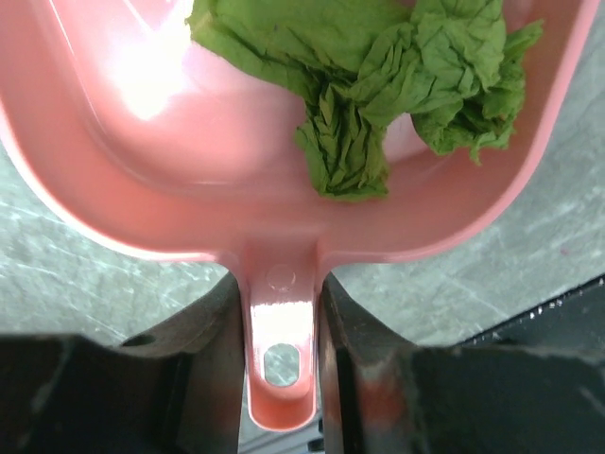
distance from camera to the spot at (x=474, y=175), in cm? About 11.3 centimeters.
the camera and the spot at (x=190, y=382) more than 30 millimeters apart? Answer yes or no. Yes.
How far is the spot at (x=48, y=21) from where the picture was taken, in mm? About 102 millimeters.
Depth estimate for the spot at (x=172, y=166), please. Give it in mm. About 131 millimeters.
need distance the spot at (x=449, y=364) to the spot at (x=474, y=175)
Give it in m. About 0.094 meters.
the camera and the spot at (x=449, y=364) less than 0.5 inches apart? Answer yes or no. No.
